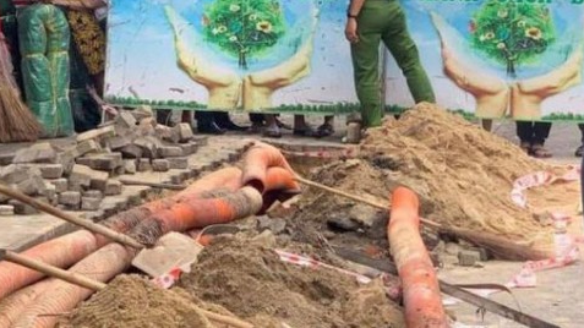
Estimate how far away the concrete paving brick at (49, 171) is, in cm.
1014.8
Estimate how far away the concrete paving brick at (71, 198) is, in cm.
980.5
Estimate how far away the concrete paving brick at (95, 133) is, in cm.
1177.7
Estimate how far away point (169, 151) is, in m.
11.977
